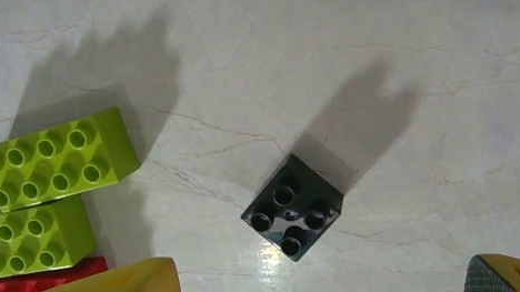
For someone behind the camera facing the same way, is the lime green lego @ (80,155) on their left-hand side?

Yes.

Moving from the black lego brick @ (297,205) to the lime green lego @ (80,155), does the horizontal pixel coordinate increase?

No.

